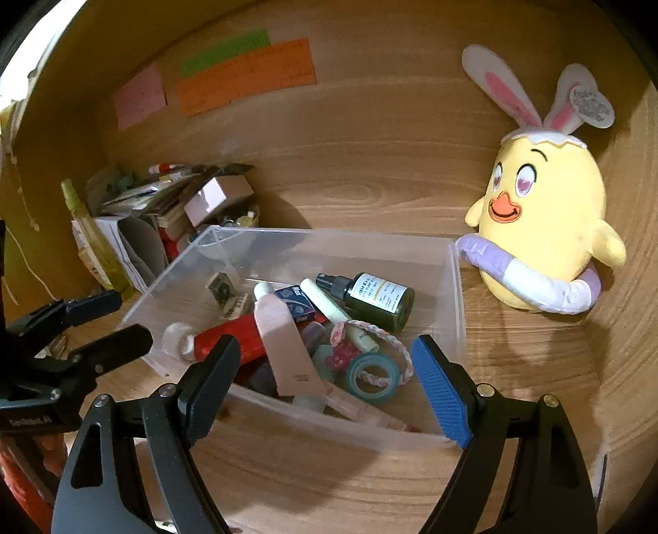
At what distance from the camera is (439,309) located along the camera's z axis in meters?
0.222

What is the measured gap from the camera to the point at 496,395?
64 mm

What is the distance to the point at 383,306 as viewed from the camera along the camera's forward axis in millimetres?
199

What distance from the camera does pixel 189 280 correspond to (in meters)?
0.242

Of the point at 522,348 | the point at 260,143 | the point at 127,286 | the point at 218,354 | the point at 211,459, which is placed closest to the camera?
the point at 218,354

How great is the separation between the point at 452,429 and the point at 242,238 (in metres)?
0.255

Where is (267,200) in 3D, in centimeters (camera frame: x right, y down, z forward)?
(-8.2, -10.7, 35.7)

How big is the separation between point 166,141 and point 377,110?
330mm

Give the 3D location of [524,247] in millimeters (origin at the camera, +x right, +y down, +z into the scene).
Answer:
(160, -21, 156)

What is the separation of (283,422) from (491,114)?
0.375m

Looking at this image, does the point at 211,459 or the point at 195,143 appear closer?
the point at 211,459

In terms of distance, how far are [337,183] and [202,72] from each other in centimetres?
25.7

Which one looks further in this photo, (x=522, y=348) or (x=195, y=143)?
(x=195, y=143)

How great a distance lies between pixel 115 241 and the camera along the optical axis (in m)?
0.253

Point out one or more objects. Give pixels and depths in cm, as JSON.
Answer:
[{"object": "white tube", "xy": [284, 345], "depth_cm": 18.9}, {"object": "red tube", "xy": [238, 328], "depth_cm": 21.9}]

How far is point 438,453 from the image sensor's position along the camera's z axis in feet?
0.438

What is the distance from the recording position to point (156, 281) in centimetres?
20.5

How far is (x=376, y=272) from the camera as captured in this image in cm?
24.3
